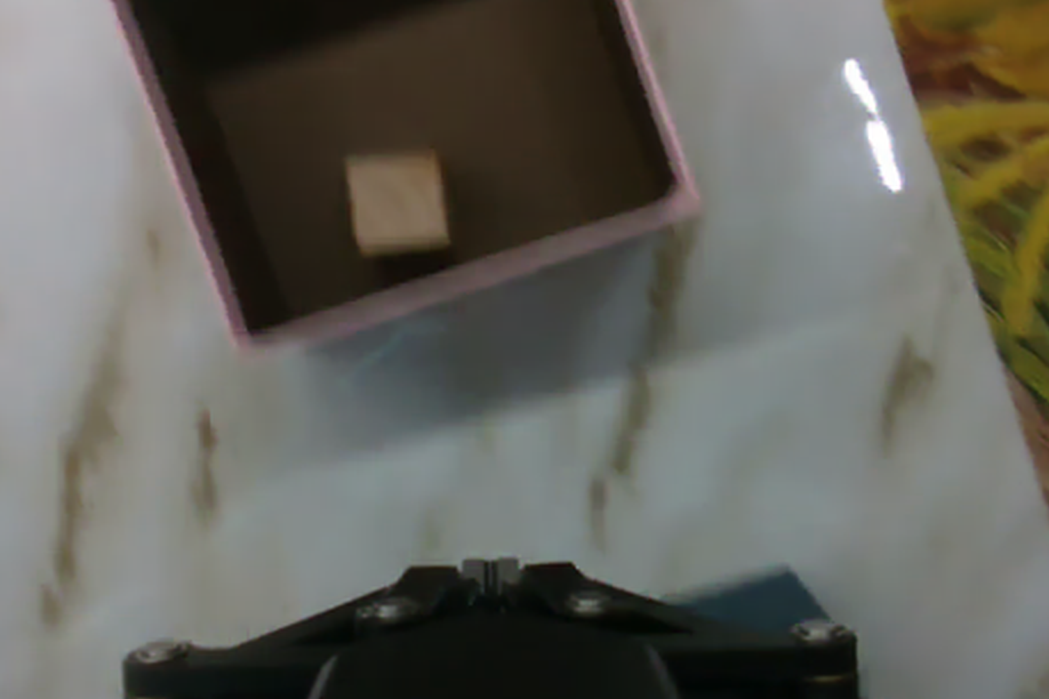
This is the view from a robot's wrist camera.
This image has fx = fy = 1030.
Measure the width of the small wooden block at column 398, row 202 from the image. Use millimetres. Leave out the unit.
30
